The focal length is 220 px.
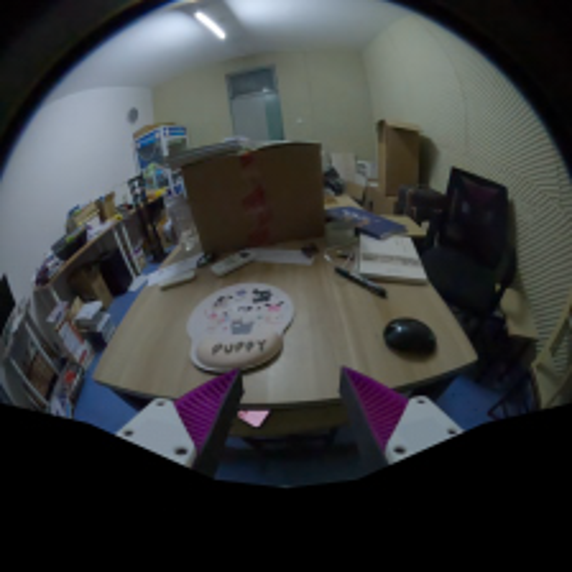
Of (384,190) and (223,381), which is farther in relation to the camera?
(384,190)

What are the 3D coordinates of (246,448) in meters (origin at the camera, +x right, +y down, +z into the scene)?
(-0.186, 0.758, 0.821)

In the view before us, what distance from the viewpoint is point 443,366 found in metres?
0.289

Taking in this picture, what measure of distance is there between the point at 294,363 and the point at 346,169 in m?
3.452

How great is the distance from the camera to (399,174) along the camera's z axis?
1793 mm

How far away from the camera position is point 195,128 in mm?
2952

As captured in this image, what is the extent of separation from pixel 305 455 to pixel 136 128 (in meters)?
4.516

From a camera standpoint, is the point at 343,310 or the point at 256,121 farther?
the point at 256,121

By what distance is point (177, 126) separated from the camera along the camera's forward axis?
103.66 inches

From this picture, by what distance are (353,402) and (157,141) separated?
12.379 ft

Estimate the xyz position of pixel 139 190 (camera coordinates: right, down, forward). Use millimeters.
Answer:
(-1839, -1188, 2143)

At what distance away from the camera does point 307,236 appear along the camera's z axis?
2.368ft

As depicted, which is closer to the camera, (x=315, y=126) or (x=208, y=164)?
(x=208, y=164)

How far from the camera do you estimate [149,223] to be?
2414mm

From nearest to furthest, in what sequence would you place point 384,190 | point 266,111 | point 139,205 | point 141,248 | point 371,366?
point 371,366
point 384,190
point 139,205
point 141,248
point 266,111

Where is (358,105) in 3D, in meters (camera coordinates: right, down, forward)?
(1.204, -2.984, 2.635)

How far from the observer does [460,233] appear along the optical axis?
3.317ft

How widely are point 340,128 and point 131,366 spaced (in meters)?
3.955

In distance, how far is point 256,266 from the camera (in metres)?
0.618

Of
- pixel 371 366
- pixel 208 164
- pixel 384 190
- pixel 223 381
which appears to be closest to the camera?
pixel 223 381

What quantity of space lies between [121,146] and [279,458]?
3.977 metres

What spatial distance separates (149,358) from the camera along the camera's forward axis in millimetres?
378

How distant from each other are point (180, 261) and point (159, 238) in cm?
231.4
